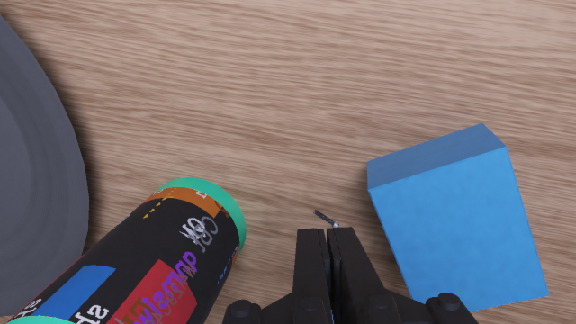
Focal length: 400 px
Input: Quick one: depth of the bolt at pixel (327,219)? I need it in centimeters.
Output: approx. 24.0 centimeters
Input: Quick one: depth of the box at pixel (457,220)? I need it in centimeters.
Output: approx. 18.6 centimeters
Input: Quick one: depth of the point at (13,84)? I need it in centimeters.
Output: approx. 23.7 centimeters
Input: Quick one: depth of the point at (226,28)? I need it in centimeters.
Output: approx. 21.3 centimeters
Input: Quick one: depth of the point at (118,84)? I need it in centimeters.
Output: approx. 23.6 centimeters
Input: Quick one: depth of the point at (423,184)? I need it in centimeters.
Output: approx. 18.3 centimeters
